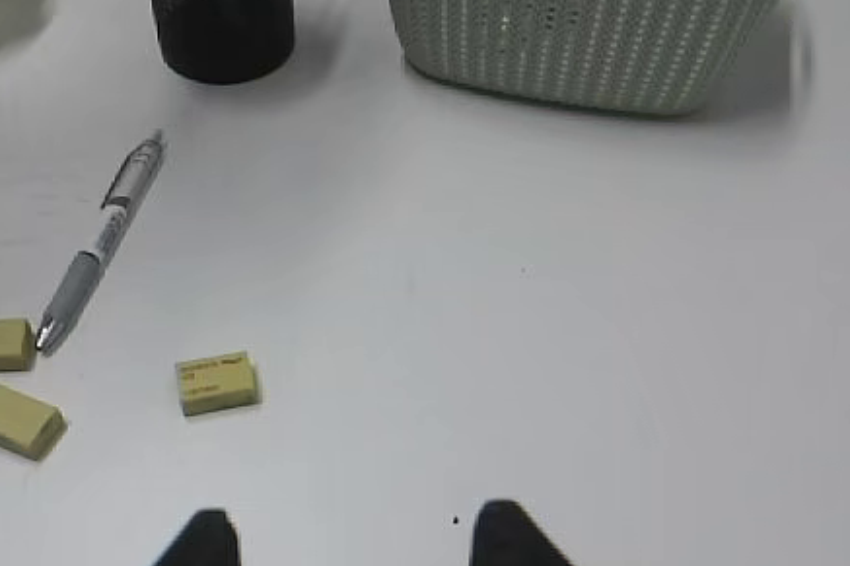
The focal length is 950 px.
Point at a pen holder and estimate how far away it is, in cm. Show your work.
Position in the image: (222, 6)
Edges: (156, 18), (292, 18)
Apparent span = 292 − 156 = 136 px
Real span ≈ 7.1 cm
Distance = focal length × real span / apparent span = 950 × 7.1 / 136 = 49.6 cm
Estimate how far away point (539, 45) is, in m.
0.474
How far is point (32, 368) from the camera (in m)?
0.406
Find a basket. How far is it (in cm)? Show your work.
Position in the image: (625, 32)
Edges: (399, 34), (749, 34)
Apparent span = 749 − 399 = 350 px
Real span ≈ 17.1 cm
Distance = focal length × real span / apparent span = 950 × 17.1 / 350 = 46.4 cm
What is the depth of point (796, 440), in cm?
38.9
